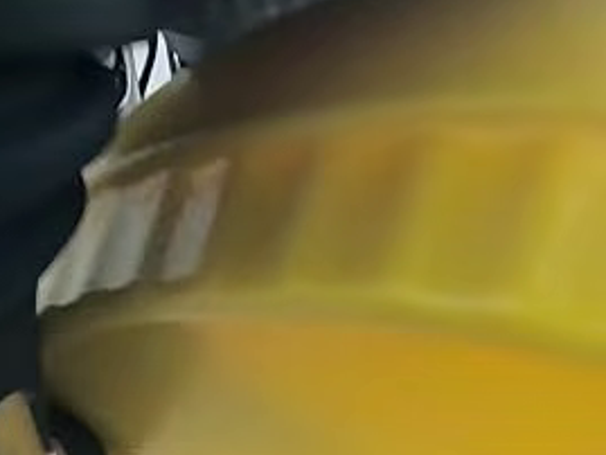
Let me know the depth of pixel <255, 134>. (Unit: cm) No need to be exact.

I'd estimate 7 cm.

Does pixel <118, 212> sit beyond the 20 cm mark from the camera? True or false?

False.

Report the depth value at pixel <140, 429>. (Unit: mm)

Close to 125 mm.

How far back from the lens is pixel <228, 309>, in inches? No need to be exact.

Estimated at 3 in.

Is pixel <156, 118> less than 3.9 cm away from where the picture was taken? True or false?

False.

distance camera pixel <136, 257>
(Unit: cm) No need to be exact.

I'd estimate 8 cm.

